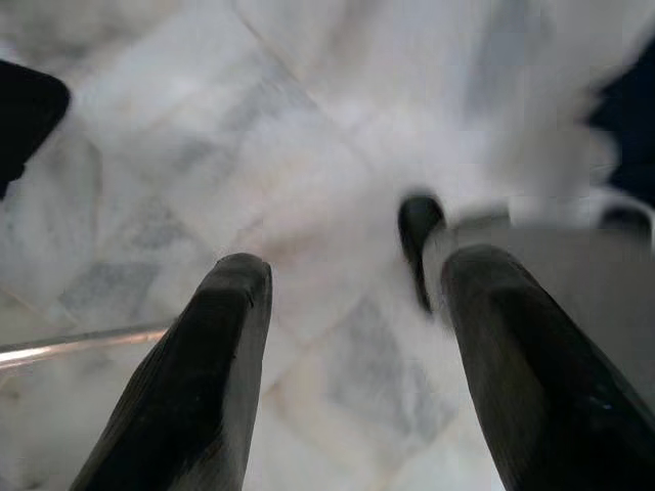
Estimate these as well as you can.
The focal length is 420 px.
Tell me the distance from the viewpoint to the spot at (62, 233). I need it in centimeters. 68.8cm from the camera.
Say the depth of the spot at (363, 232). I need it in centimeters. About 64.5cm from the camera.
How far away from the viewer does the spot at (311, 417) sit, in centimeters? Maybe 66.9cm.
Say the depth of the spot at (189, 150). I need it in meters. Around 0.649m.
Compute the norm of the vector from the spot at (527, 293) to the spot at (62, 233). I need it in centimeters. It's about 77.8cm.
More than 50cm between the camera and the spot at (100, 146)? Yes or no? Yes.
